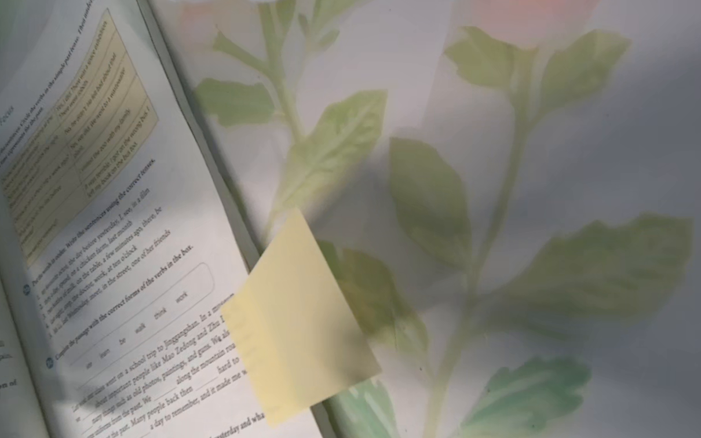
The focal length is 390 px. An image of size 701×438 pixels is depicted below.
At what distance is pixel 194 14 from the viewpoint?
0.190 m

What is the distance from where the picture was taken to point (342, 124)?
0.157 metres

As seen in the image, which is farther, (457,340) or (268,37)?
(268,37)

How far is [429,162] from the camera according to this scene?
0.467 feet

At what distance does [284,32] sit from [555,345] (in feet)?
0.502

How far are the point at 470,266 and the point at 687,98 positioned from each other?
7.7cm

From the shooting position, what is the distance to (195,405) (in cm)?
18.0

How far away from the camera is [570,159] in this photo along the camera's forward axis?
12.3 cm

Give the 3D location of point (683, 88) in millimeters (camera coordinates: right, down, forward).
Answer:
(97, -35, 112)

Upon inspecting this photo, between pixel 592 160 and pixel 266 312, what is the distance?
0.414 feet

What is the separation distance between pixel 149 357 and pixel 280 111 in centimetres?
12.9

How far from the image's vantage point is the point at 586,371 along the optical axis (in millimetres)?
119

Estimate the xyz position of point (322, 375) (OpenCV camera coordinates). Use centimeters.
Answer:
(-1.0, 5.4, 14.1)

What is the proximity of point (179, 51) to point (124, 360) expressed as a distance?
5.73 inches

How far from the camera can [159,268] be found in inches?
7.52

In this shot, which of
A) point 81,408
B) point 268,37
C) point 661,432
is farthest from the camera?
point 81,408

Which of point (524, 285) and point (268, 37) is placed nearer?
point (524, 285)

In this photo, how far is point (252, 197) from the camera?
173 mm

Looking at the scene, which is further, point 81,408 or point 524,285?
point 81,408

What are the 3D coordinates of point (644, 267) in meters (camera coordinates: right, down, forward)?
(0.089, 0.014, 0.114)

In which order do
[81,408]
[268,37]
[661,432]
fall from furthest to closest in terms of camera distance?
1. [81,408]
2. [268,37]
3. [661,432]

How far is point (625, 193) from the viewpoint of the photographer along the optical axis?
0.117m

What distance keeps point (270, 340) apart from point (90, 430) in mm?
136
